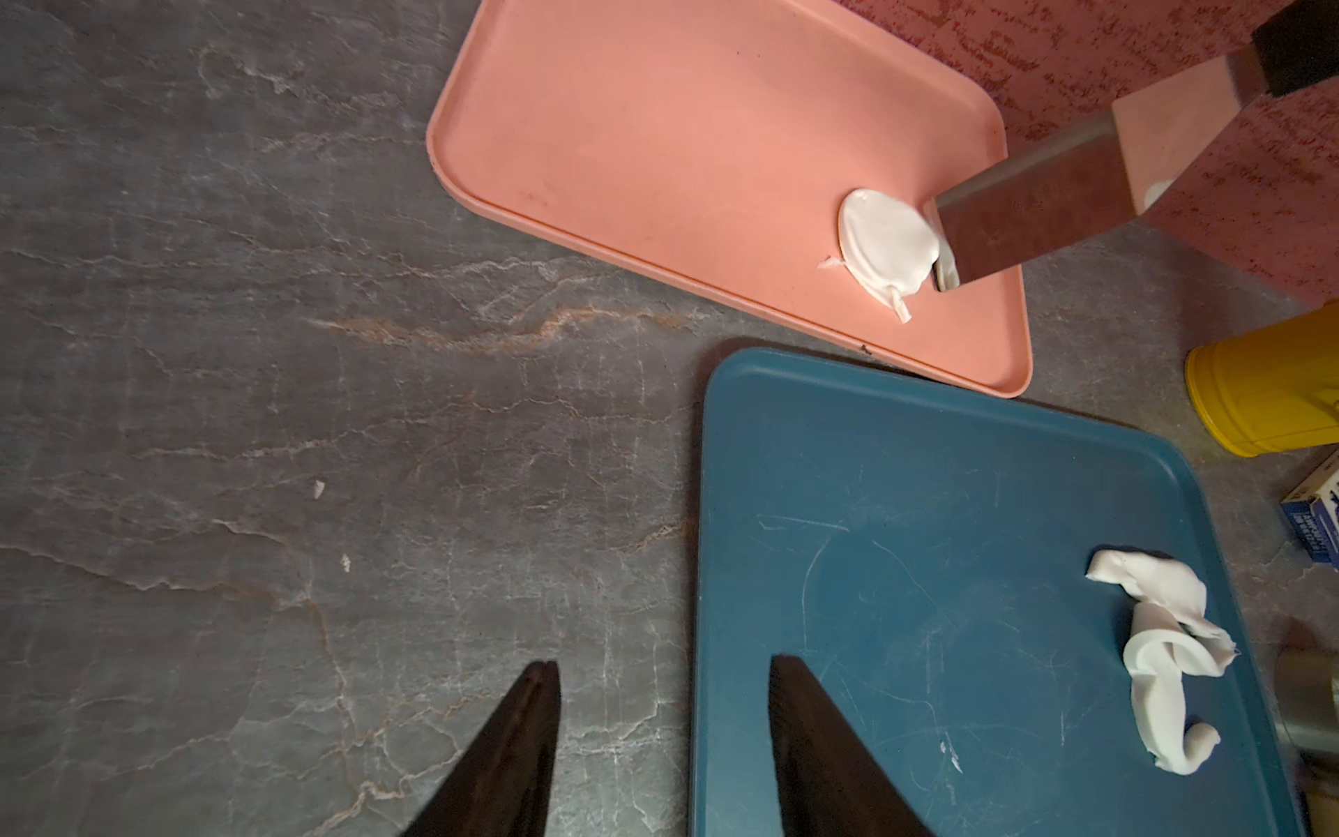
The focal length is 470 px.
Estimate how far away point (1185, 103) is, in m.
0.224
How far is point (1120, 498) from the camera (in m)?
0.317
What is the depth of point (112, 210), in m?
0.185
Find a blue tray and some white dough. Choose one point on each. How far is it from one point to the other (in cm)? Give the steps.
Blue tray: pixel (909, 510), depth ≈ 25.7 cm
White dough: pixel (886, 236), depth ≈ 31.2 cm
Offset across the image ≈ 16.1 cm
Depth offset = 31.2 − 25.7 = 5.5 cm
Distance = √(offset across the image² + depth offset²) = √(16.1² + 5.5²) = 17.0 cm
